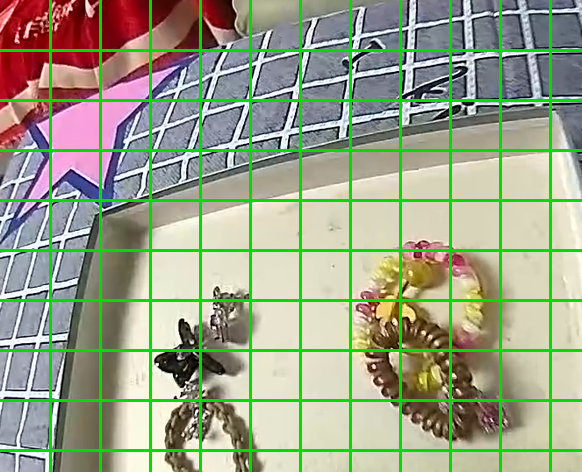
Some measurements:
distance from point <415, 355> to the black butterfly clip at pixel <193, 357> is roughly 12 cm
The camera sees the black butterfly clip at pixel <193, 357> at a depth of 28 cm.
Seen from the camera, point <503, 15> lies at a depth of 33 cm.
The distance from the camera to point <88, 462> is 29 cm.
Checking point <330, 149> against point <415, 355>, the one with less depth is point <415, 355>.
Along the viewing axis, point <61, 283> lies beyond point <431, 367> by 17 cm.
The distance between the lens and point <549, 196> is 25 cm.
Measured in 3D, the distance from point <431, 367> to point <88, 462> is 21 cm.
